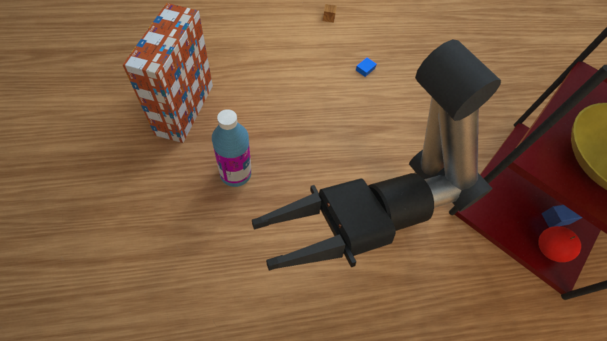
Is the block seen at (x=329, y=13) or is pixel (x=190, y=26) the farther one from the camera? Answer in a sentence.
The block seen at (x=329, y=13), it's more distant.
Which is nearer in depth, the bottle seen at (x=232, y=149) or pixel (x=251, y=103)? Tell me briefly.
The bottle seen at (x=232, y=149), I think.
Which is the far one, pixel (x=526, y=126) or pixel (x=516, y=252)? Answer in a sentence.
That's pixel (x=526, y=126).
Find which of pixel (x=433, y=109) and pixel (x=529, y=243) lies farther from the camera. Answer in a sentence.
I think pixel (x=529, y=243).
